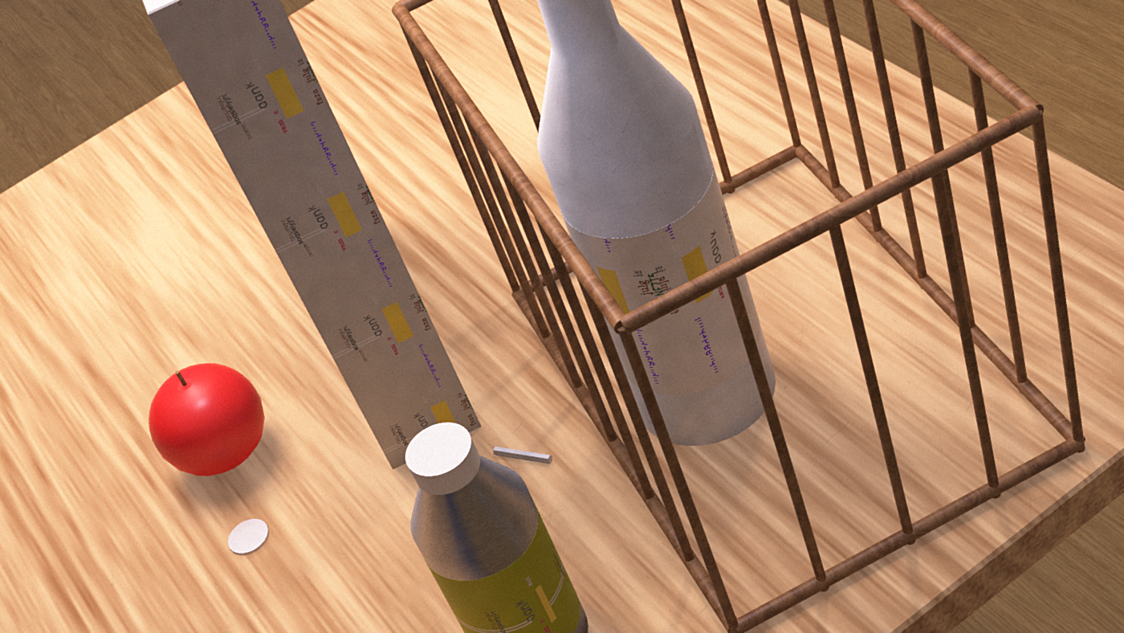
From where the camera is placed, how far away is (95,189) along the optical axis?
4.113 feet

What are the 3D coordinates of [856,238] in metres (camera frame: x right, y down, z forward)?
(0.165, -0.044, 1.004)

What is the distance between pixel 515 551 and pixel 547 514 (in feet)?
0.432

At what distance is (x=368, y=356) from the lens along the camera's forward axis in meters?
0.925

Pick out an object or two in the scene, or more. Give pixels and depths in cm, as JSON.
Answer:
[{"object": "bottle", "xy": [486, 540], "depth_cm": 78.4}]

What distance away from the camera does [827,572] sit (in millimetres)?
839

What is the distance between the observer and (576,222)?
83.7 cm

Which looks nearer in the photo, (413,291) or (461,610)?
(461,610)

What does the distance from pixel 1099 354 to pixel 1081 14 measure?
136.4 centimetres

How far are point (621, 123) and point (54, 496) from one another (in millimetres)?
448

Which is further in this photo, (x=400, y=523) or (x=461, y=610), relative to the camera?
(x=400, y=523)

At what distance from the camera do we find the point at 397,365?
935 millimetres

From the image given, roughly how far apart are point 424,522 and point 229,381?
241mm

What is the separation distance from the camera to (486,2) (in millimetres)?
1282

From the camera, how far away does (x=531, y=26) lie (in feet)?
4.080

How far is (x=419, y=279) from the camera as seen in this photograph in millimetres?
1086

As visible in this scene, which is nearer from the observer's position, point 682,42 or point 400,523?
point 400,523

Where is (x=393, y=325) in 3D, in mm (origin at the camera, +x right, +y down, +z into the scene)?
(-86, 5, 919)
